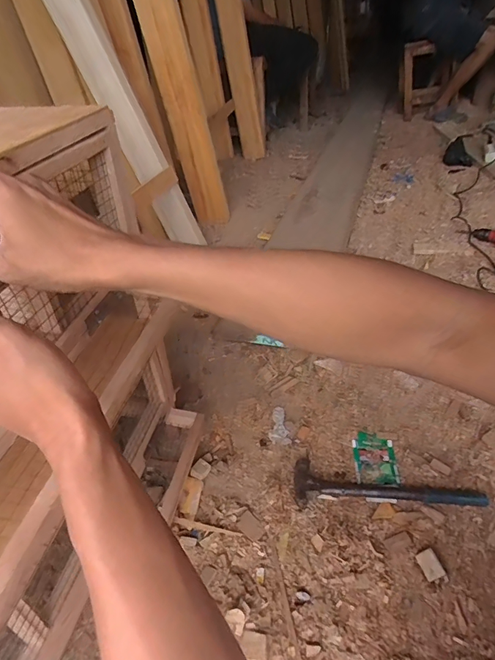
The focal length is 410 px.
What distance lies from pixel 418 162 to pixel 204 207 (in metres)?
1.292

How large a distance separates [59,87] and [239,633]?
165.5cm

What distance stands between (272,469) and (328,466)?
0.365 feet

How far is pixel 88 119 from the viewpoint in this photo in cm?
49.4

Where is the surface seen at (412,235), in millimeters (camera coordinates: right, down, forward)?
(626, -357, 1545)

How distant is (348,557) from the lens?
0.681 meters

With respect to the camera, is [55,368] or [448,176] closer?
[55,368]

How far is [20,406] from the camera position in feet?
0.784

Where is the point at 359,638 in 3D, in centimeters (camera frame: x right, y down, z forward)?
(16.4, 45.1, 59.6)

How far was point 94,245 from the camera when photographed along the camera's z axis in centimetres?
28.3

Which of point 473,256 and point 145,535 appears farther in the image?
point 473,256

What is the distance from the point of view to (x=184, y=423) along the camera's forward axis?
853 millimetres

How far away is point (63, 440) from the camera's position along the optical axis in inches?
9.58

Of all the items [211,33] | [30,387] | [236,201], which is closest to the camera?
[30,387]

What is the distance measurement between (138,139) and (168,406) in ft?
3.009

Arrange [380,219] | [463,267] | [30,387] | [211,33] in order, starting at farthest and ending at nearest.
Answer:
[211,33] → [380,219] → [463,267] → [30,387]

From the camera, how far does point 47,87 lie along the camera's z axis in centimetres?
145.9

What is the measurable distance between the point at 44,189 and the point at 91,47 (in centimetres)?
120.2

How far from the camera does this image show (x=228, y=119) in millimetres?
2533

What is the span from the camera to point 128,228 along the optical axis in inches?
23.75

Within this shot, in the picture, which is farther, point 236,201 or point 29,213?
point 236,201

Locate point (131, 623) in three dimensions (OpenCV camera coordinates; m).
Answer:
(-0.062, 0.159, 0.225)

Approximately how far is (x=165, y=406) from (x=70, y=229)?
0.592 metres
